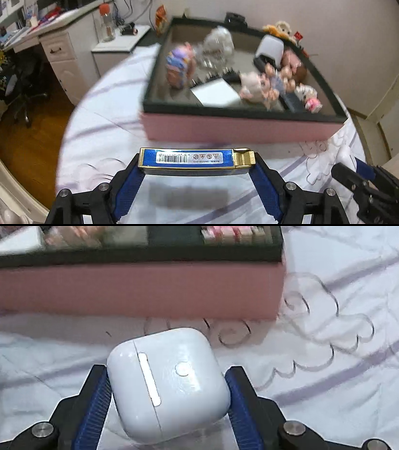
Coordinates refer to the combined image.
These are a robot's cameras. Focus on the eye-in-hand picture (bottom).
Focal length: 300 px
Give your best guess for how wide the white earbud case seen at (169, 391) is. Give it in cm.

approximately 4.1 cm

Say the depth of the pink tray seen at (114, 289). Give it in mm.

approximately 172 mm

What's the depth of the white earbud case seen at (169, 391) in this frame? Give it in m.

approximately 0.099 m

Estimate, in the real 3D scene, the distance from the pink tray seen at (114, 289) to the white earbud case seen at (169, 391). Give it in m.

approximately 0.088 m

